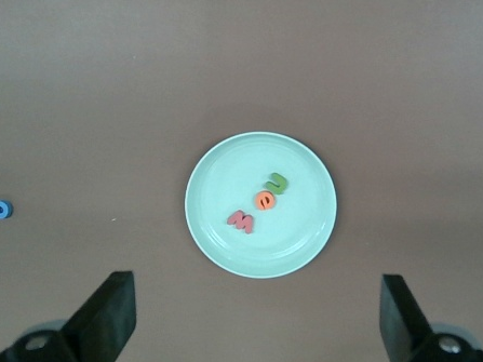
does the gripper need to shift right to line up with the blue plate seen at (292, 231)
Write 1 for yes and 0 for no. 1
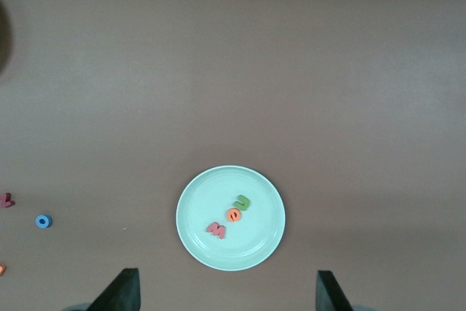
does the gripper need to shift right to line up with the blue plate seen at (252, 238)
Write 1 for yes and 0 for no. 1
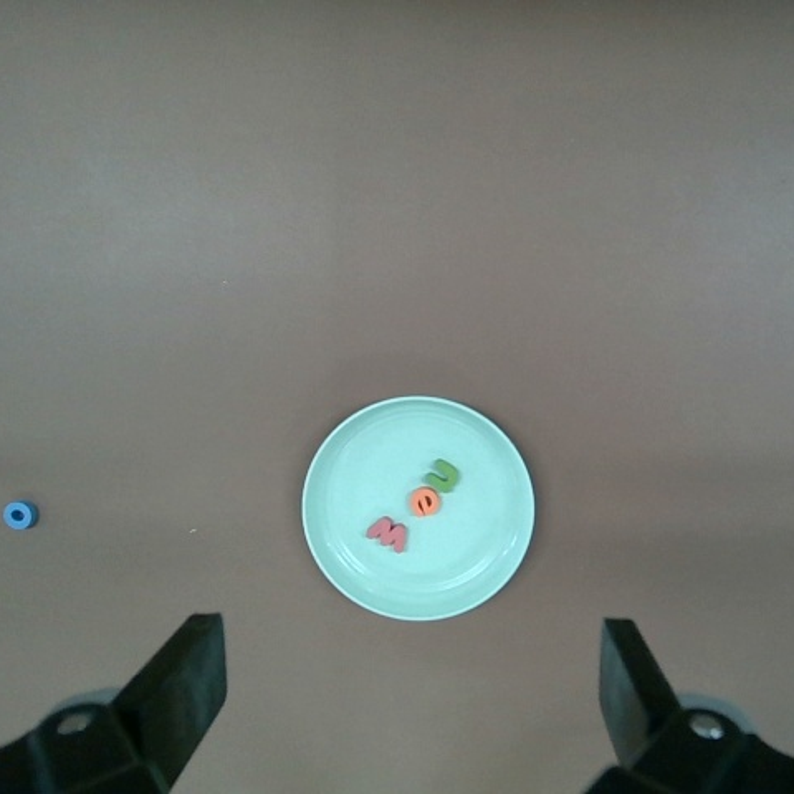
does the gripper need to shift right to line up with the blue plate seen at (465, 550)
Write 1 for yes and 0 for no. 1
